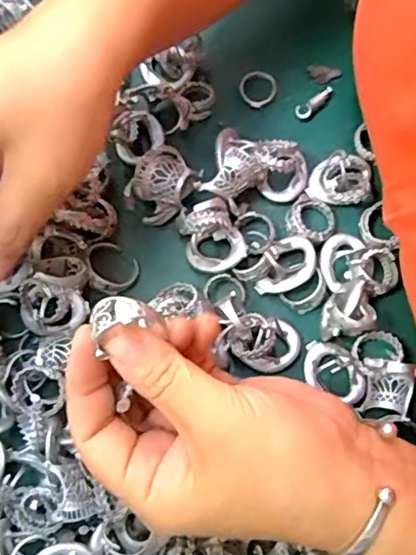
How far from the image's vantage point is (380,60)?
243mm

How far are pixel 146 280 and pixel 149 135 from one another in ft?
0.276

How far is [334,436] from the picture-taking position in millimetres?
198

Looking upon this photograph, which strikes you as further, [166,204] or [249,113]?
[249,113]

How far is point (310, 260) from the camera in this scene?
0.304 m

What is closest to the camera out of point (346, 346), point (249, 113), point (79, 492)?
point (79, 492)

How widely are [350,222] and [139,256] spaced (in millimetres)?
119

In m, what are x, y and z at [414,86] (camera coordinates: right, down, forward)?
(0.078, -0.071, 0.222)

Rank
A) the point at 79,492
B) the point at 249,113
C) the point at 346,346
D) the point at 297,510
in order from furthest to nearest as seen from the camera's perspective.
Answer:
the point at 249,113 > the point at 346,346 > the point at 79,492 > the point at 297,510

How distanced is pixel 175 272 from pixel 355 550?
17.5 centimetres

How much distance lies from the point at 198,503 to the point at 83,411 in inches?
2.06

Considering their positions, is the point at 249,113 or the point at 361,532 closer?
the point at 361,532

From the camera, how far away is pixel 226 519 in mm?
189

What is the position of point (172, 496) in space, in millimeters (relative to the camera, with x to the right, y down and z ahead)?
(-12, 76, 192)

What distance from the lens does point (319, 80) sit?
352mm

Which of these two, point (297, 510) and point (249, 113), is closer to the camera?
point (297, 510)

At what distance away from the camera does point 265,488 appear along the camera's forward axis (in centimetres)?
18.3

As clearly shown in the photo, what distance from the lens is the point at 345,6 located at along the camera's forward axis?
1.216 ft

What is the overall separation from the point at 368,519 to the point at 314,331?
4.98 inches

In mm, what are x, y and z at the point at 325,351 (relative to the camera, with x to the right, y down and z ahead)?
(62, 39, 296)

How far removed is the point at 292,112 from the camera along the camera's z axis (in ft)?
1.141

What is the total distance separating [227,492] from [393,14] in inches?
7.53

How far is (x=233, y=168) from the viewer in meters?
0.302
